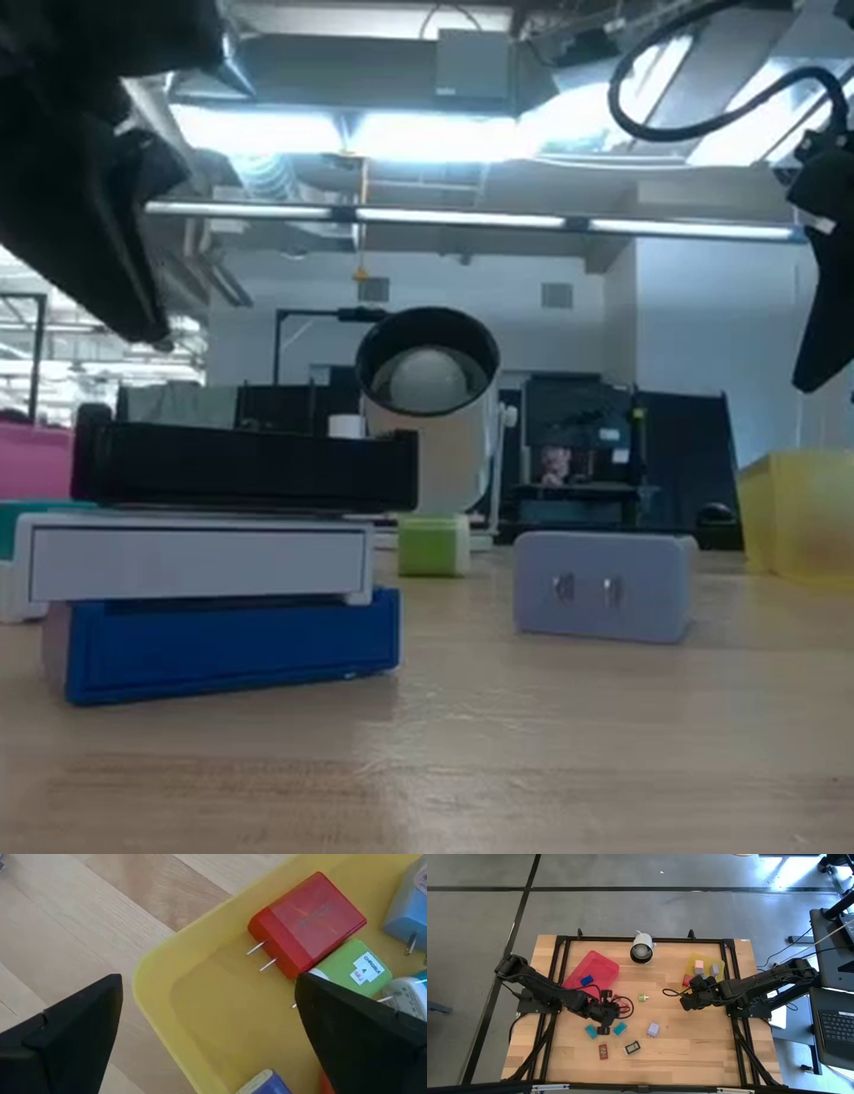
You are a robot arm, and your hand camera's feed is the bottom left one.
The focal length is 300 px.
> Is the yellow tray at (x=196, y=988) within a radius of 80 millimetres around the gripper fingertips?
No.
